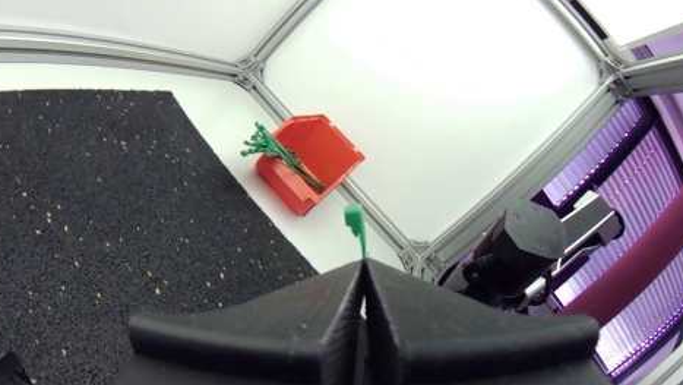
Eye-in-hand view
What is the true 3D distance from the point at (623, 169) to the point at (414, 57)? It's about 242.5 cm.
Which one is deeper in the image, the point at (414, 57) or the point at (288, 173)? It's the point at (414, 57).
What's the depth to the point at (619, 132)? 198.1 cm.
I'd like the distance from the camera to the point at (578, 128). It's about 66.2 cm away.
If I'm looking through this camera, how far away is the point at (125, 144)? Close to 36.5 cm.
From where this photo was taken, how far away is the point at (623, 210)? I'd estimate 203.5 cm.
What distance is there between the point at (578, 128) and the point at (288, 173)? They're about 69.6 cm apart.
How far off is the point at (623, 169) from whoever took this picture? Approximately 196.9 cm.
